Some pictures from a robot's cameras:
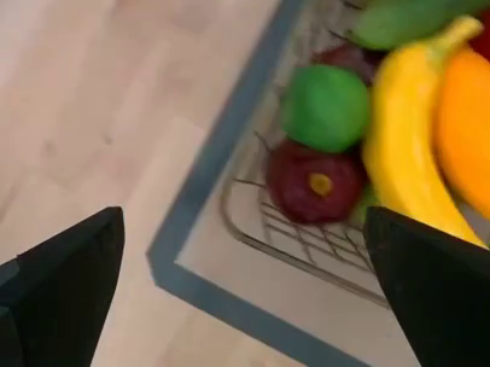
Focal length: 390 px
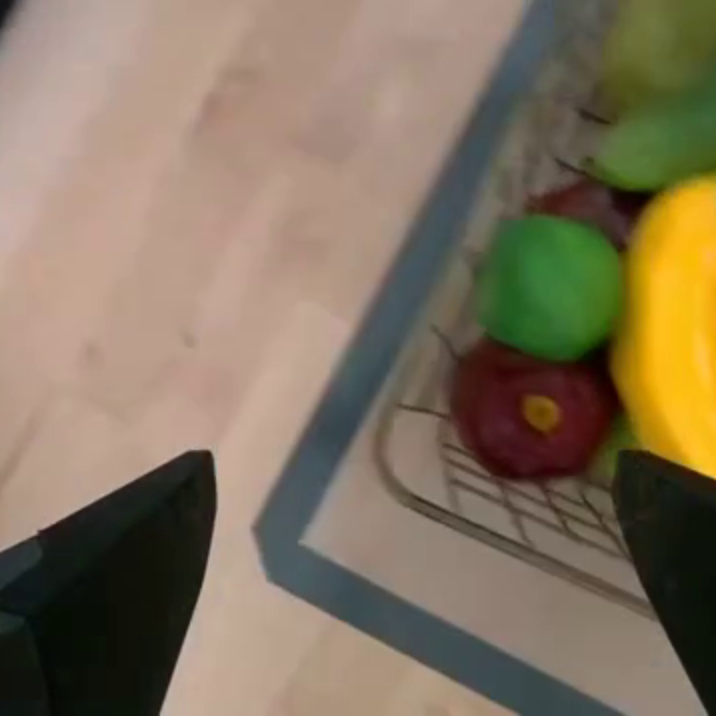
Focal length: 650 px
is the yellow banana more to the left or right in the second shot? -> right
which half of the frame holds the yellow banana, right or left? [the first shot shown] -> right
